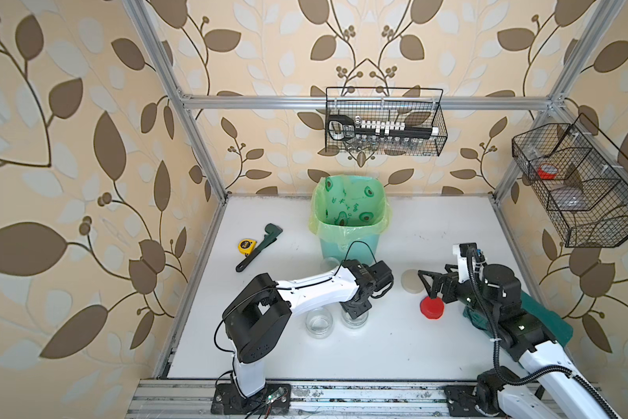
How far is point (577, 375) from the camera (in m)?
0.478
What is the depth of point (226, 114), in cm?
97.6
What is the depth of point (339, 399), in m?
0.763
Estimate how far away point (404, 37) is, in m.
0.800
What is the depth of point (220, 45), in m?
0.821
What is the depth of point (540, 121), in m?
0.963
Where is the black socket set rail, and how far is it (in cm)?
(345, 126), 84.1 cm
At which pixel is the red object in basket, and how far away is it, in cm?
(544, 175), 82.2 cm
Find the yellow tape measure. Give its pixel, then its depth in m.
(245, 246), 1.037 m
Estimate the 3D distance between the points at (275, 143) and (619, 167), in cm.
100.7
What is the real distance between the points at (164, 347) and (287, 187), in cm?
70.8
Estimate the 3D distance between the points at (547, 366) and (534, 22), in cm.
84.5
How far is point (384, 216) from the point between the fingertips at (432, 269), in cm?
19.1
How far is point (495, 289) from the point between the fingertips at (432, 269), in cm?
21.1
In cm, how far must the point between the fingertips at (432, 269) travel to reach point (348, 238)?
23.9
